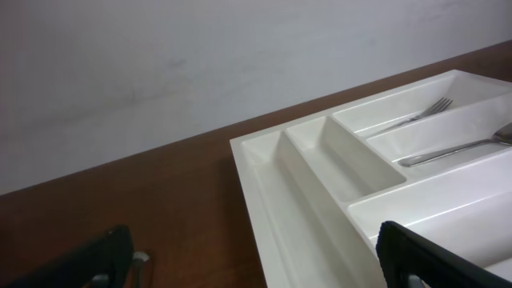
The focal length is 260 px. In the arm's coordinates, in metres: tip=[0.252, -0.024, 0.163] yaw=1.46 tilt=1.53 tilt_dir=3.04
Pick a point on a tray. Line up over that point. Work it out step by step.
Tray: pixel (322, 217)
Spot straight below the gripper: below the image
Gap right in the image ≈ 0.042 m
Gap up in the image ≈ 0.160 m
Image right, in the arm's axes = (cos(yaw), sin(yaw)) = (cos(1.46), sin(1.46)) = (0.111, 0.994)
Image up, in the arm's axes = (-sin(yaw), cos(yaw)) = (-0.994, 0.111)
Move = gap right · image right + gap up · image up = 0.042 · (0.111, 0.994) + 0.160 · (-0.994, 0.111) = (-0.154, 0.060) m
New position = tip + move = (0.252, -0.024) + (-0.154, 0.060) = (0.098, 0.036) m
Distance to move = √((-0.154)² + 0.060²) = 0.165 m
Lined up already (within 0.02 m)? 0.165 ≥ 0.02, so no
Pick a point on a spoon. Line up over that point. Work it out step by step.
Spoon: pixel (411, 161)
Spot straight below the gripper: below the image
Gap right in the image ≈ 0.186 m
Gap up in the image ≈ 0.245 m
Image right, in the arm's axes = (cos(yaw), sin(yaw)) = (cos(1.46), sin(1.46)) = (0.111, 0.994)
Image up, in the arm's axes = (-sin(yaw), cos(yaw)) = (-0.994, 0.111)
Move = gap right · image right + gap up · image up = 0.186 · (0.111, 0.994) + 0.245 · (-0.994, 0.111) = (-0.223, 0.212) m
New position = tip + move = (0.252, -0.024) + (-0.223, 0.212) = (0.029, 0.188) m
Distance to move = √((-0.223)² + 0.212²) = 0.308 m
Lined up already (within 0.02 m)? 0.308 ≥ 0.02, so no
